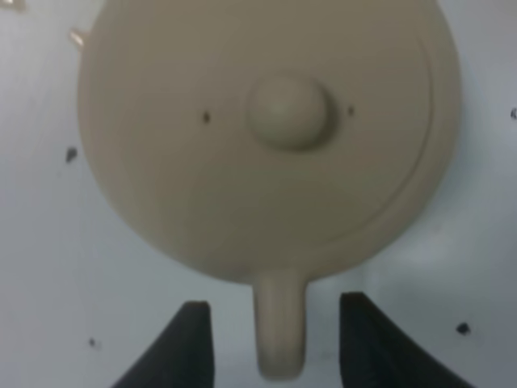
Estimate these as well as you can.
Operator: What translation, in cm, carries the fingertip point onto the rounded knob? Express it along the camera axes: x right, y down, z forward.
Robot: 0.3, -4.7, -1.8
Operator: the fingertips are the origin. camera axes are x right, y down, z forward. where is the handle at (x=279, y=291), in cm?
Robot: 0.2, -0.7, -0.4
